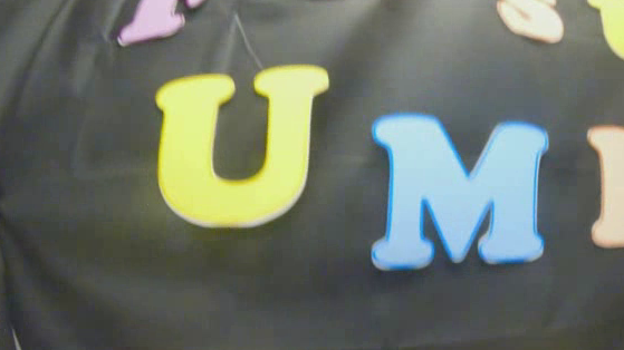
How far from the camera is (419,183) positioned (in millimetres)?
649

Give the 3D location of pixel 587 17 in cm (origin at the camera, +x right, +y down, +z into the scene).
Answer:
(64.7, -51.3, 62.7)

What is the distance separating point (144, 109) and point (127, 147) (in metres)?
0.096

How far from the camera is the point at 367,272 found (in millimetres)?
647

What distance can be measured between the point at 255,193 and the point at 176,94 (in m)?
0.298

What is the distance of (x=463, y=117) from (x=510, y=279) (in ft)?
1.284

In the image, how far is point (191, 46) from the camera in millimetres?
719

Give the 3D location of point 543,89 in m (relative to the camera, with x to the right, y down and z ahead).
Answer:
(0.480, -0.237, 0.640)

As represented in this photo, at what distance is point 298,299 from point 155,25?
790mm

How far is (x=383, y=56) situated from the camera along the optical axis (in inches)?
26.84

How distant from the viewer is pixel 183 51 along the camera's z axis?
71.9 cm

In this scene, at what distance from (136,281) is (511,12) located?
3.489ft

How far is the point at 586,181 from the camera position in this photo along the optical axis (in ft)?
2.013

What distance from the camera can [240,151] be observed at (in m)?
0.692

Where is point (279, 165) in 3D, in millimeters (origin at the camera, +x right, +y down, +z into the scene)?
(-61, -21, 669)

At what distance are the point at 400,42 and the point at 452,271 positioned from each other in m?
0.540

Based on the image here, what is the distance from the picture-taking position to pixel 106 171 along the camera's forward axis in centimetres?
69.7

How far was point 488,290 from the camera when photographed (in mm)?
621
